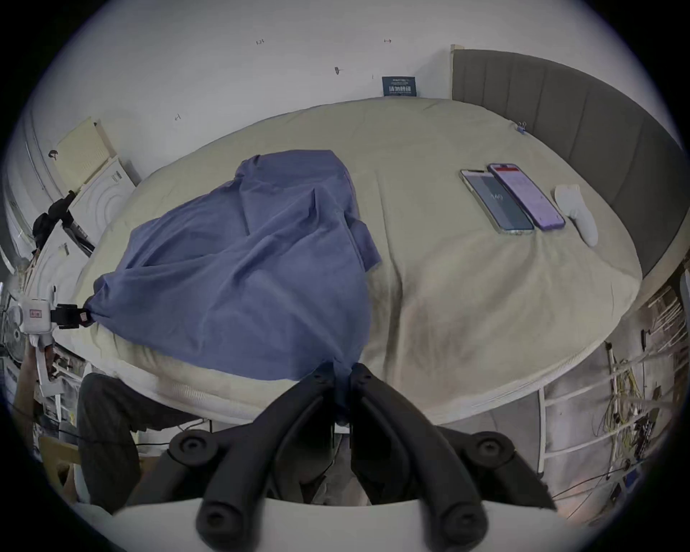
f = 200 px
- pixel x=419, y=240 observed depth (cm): 21.4
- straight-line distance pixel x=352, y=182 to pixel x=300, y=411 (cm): 29.3
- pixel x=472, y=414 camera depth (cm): 12.7
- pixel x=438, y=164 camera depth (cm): 29.3
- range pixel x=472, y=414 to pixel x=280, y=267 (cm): 22.7
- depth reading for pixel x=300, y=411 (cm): 6.4
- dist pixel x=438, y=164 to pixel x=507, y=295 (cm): 24.8
